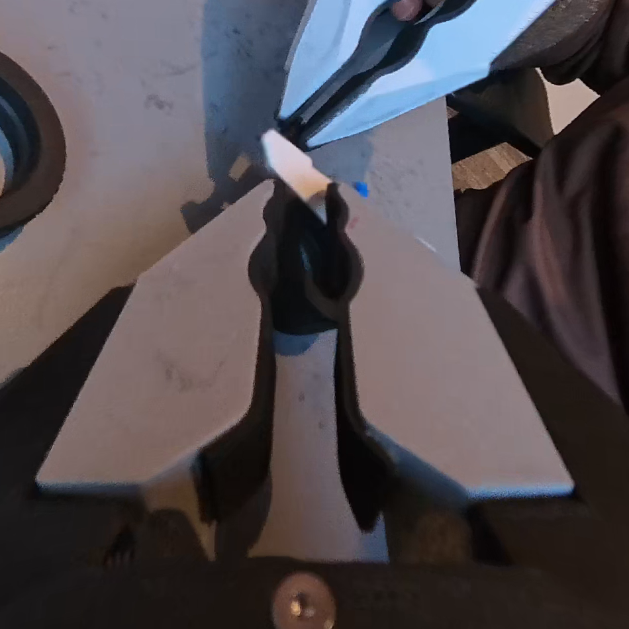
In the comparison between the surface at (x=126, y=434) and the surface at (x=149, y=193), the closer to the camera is the surface at (x=126, y=434).
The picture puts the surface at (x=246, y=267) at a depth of 99 millimeters.
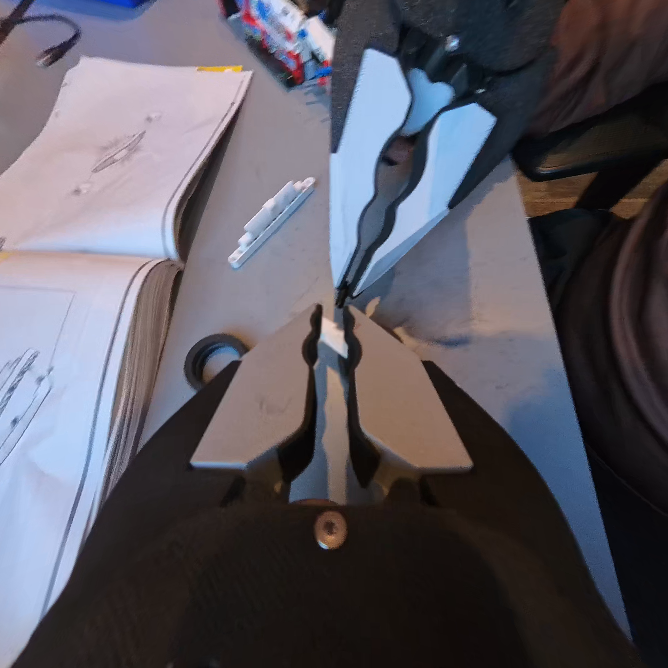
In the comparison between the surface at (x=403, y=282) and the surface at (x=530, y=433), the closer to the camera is the surface at (x=530, y=433).
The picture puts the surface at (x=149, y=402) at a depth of 189 millimeters.
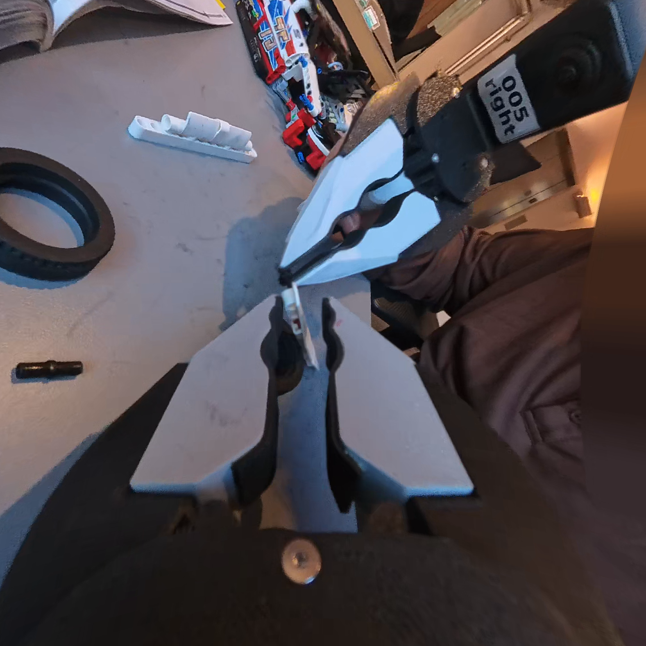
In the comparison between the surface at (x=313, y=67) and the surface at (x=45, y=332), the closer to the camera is the surface at (x=45, y=332).
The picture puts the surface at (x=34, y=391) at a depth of 95 millimeters.
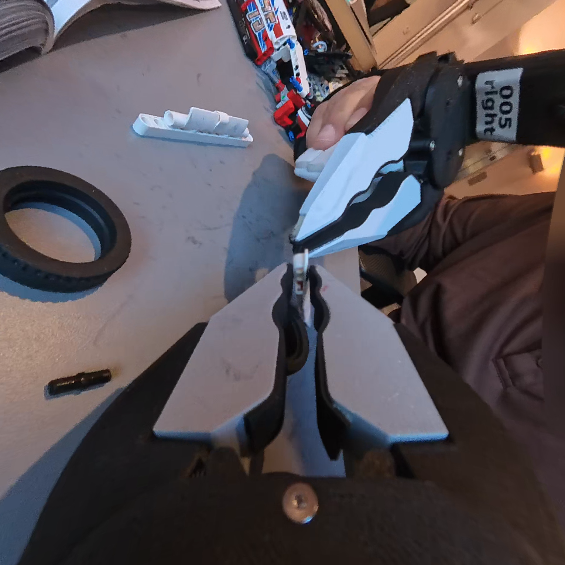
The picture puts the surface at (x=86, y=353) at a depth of 109 millimeters.
